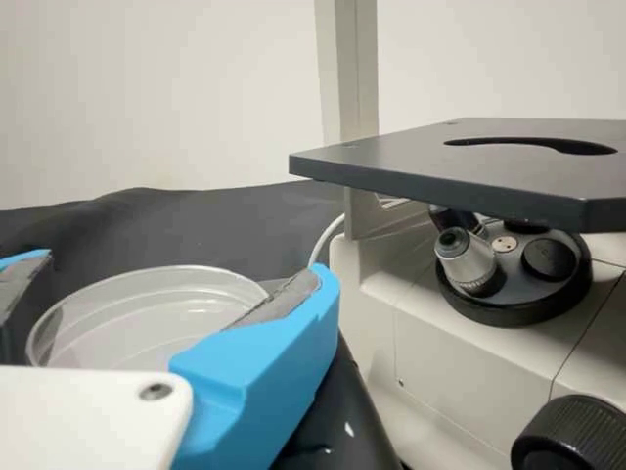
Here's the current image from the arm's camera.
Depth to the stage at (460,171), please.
176 mm.
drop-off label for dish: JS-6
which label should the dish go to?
JS-6
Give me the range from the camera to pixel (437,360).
251 mm.
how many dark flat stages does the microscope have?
There is one dark flat stage.
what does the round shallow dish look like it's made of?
It looks like clear plastic, though it could be glass.
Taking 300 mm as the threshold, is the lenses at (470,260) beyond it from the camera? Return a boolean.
False
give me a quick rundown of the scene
A gripper with blue fingers is at a clear round dish on the left, over a black surface. On the right is an off-white microscope with a dark flat stage above a lens turret. The wall behind is plain and pale.
